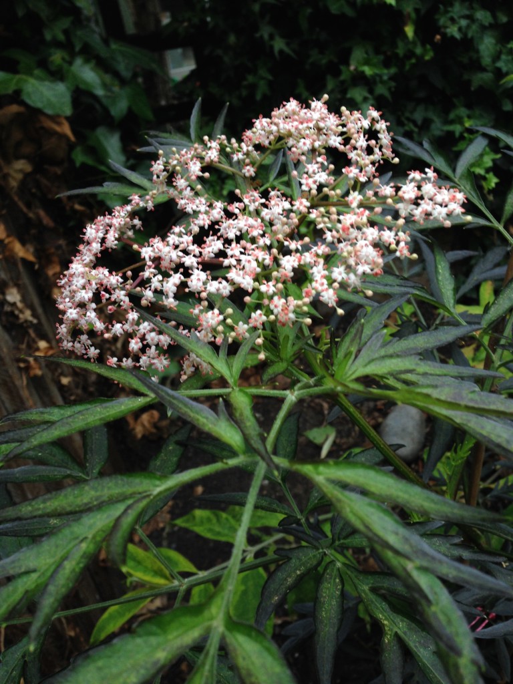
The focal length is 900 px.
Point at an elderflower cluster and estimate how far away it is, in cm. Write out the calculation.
Position in the image: (249, 235)
Edges: (57, 328), (429, 169)
Apparent size = √((429 - 57)² + (328 - 169)²) = 405 px
Actual size ≈ 15.6 cm
Depth = focal length × actual size / apparent size = 900 × 15.6 / 405 = 34.7 cm
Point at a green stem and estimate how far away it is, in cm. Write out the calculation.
Position in the image: (240, 539)
Edges: (223, 614), (261, 461)
Apparent size = √((261 - 223)² + (614 - 461)²) = 158 px
Actual size ≈ 4.6 cm
Depth = focal length × actual size / apparent size = 900 × 4.6 / 158 = 26.2 cm
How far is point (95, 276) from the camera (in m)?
0.349
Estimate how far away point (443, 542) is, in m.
0.342
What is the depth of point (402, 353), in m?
0.303
